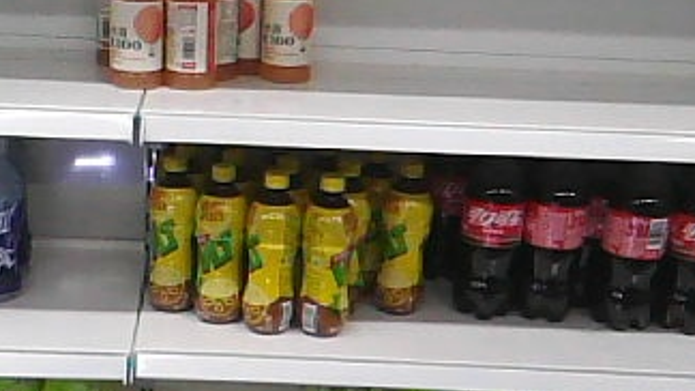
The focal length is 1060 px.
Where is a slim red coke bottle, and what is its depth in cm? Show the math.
Pixel: (492, 209)
Edge pixels: (459, 234), (520, 242)
Size in pixels = sqrt((520 - 459)**2 + (242 - 234)**2) = 62 px
Physical size ~ 7.9 cm
Distance from the camera = focal length * physical size / size in pixels = 1060 * 7.9 / 62 = 135.1 cm
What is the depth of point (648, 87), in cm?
141.1
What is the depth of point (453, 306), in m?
1.443
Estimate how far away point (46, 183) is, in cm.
157.8
